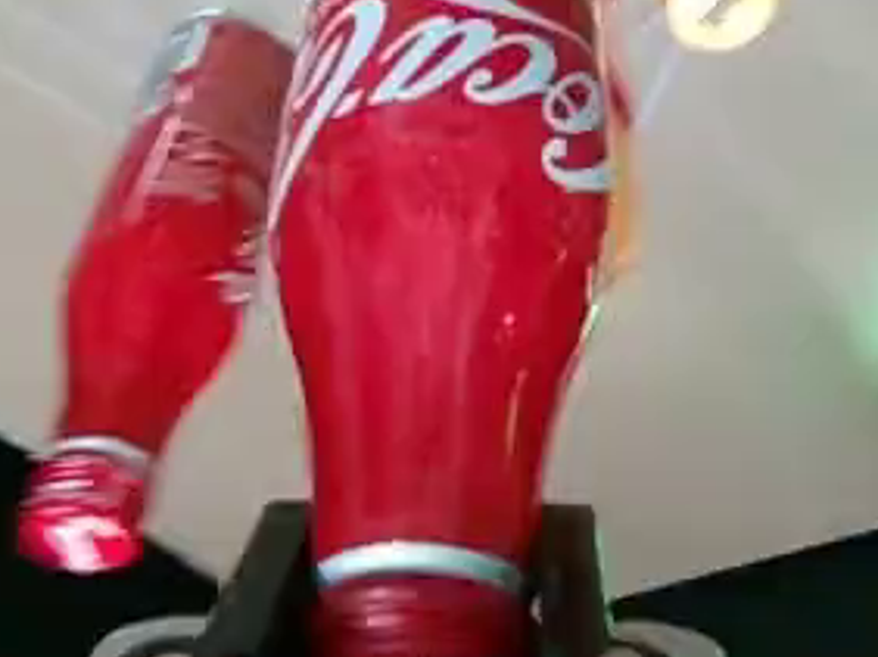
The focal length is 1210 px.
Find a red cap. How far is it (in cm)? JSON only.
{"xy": [79, 521], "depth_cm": 28.2}
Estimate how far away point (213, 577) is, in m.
0.969
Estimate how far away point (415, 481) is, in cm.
13.8
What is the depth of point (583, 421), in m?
0.802
